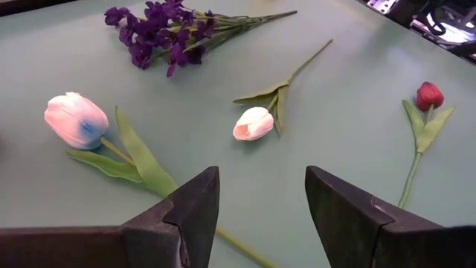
Suppose you drive the end effector forward by 41 cm. Would you still come up short of the purple bloom near (139, 50)? (Y/N)
N

my fingertips and the dark red tulip: how far apart?
Roughly 39.4 cm.

Which way to the purple bloom near (139, 50) from the tool tip, left or right?
Easy: left.

